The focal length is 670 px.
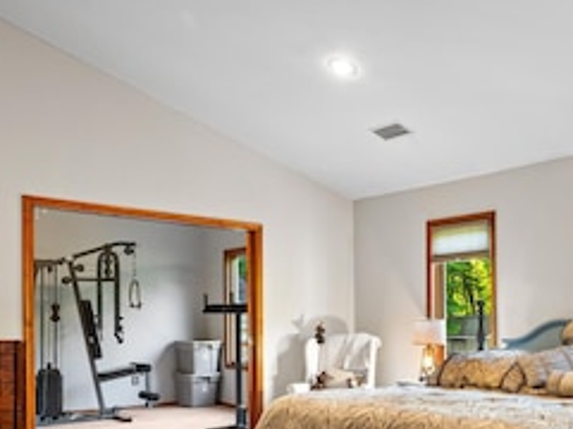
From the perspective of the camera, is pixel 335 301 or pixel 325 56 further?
pixel 335 301

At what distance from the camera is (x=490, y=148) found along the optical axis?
18.4ft

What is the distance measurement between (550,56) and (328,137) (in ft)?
8.27

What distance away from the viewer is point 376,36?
182 inches

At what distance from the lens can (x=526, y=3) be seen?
12.5ft

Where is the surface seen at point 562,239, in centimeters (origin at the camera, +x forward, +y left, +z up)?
(523, -227, -18)

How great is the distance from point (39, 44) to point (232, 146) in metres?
1.73

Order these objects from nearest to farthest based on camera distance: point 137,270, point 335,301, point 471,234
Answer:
point 471,234, point 335,301, point 137,270

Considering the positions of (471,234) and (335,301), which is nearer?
(471,234)

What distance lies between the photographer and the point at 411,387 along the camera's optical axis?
4545 mm

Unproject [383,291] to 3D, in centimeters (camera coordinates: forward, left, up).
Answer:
(715, -105, -83)

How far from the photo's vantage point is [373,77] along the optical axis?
5142 millimetres

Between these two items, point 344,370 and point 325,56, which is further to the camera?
point 344,370

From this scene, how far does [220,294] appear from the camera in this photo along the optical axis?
10227 millimetres

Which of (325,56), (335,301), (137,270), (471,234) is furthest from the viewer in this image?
(137,270)

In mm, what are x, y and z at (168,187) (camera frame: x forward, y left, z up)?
(6459, 974, 198)

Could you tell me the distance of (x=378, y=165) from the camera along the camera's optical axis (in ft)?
21.7

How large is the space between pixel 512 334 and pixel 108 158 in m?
3.71

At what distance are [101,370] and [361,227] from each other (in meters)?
4.47

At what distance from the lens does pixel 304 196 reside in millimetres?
7340

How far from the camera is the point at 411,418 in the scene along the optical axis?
126 inches

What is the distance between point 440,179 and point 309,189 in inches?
60.1

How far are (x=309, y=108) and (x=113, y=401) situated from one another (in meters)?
5.75
